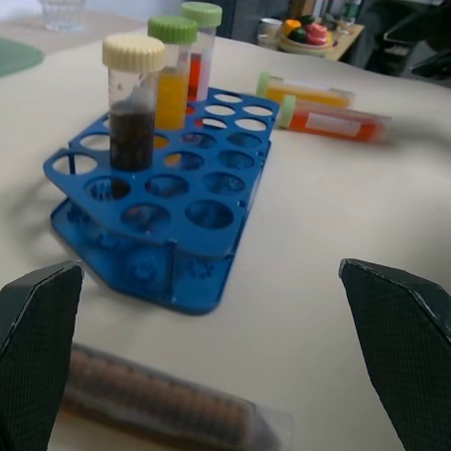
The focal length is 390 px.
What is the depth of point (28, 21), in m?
0.723
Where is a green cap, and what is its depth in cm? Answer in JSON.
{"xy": [175, 30], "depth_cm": 25.8}
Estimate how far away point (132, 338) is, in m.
0.208
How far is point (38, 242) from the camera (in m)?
0.258
